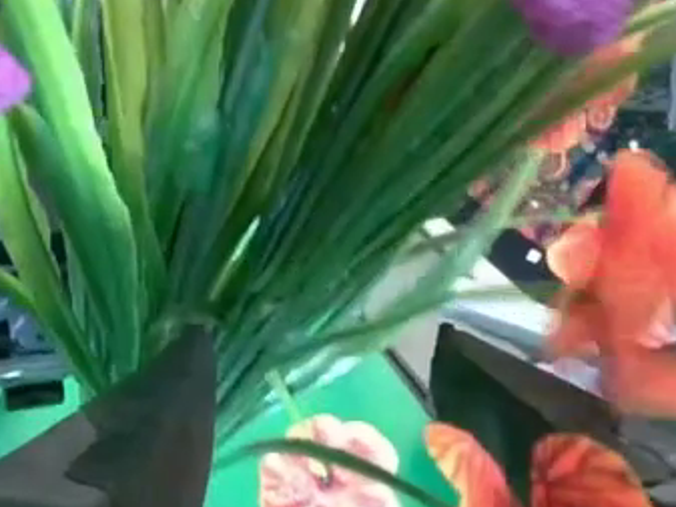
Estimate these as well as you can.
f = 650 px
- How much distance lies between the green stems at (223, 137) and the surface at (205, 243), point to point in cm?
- Somewhere around 2.0cm.
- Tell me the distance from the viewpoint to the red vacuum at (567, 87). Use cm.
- I can't answer that: there isn't a red vacuum in the photo.
